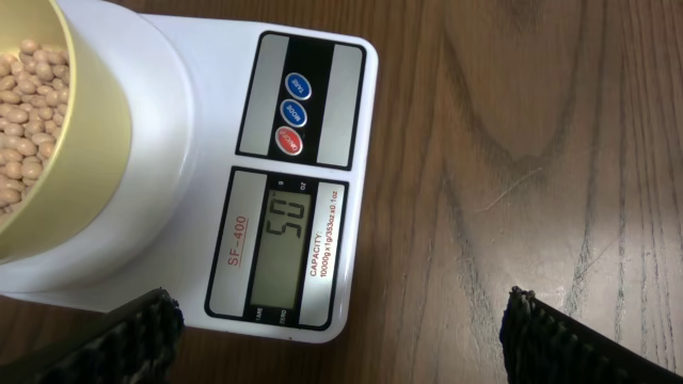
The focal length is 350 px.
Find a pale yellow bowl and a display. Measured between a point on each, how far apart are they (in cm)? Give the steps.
Pale yellow bowl: at (72, 192), depth ≈ 11.5 cm
Display: at (285, 220), depth ≈ 16.0 cm
Offset in the image plane ≈ 6.6 cm
Depth offset = 16.0 - 11.5 = 4.5 cm
Straight-line distance = √(offset in the image plane² + depth offset²) = √(6.6² + 4.5²) = 8.0 cm
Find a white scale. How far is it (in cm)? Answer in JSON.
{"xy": [224, 227], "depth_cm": 15.8}
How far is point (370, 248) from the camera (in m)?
0.173
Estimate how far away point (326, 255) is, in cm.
15.8
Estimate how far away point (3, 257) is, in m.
0.107
